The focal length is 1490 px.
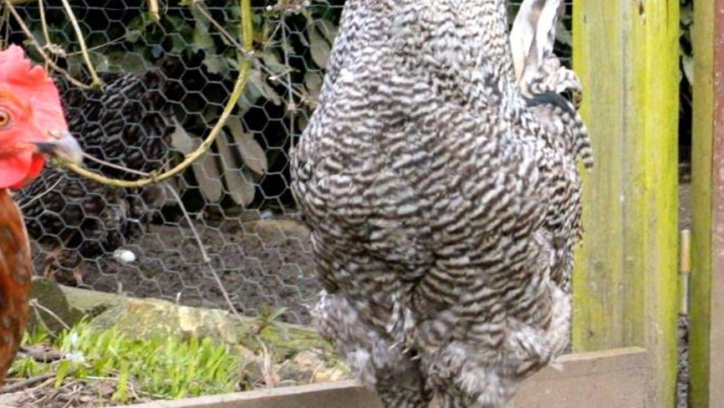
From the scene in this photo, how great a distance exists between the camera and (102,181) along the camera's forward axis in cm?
428

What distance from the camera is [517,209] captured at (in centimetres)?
322

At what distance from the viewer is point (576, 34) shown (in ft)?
12.8

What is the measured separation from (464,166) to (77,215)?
2.46m

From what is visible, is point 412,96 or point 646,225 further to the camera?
point 646,225

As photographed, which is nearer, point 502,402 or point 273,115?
point 502,402

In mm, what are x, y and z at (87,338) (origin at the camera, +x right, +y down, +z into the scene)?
(-735, 358, 4110)

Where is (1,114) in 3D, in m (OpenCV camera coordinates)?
(-0.61, -0.15, 2.57)

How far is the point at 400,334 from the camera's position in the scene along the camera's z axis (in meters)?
3.40

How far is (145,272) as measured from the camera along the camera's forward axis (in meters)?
5.60

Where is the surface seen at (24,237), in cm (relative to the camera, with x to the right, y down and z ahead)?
(-61, 6, 275)

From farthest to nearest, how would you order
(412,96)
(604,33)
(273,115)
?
(273,115)
(604,33)
(412,96)

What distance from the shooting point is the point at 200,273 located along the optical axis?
549cm

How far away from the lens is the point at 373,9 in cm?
323

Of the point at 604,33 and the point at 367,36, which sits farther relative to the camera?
the point at 604,33

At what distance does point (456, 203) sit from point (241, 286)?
7.28 ft

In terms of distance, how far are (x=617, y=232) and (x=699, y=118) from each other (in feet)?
1.26

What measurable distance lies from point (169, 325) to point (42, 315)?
1.35 feet

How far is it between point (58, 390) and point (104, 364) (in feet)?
0.48

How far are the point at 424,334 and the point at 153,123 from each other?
90.6 inches

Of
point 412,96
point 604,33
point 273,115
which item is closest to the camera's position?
point 412,96

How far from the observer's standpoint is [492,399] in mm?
3420

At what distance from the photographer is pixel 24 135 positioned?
8.41ft
